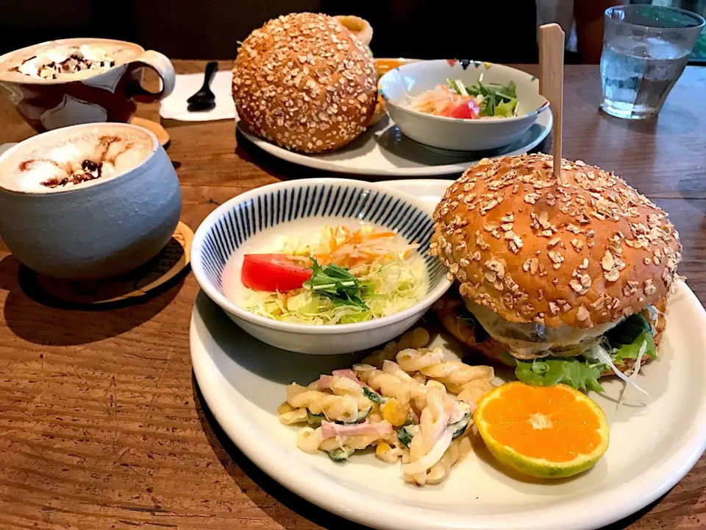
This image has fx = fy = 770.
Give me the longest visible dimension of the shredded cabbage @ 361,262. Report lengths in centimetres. About 9.0 centimeters.
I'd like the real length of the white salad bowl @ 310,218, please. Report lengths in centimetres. My estimate is 13.5 centimeters.
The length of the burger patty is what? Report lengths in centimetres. Best guess, 10.5 centimeters.
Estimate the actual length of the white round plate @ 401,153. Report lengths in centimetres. Probably 20.8 centimeters.
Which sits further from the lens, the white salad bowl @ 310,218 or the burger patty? The white salad bowl, I'd say.
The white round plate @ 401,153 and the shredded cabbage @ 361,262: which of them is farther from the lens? The more distant is the white round plate.
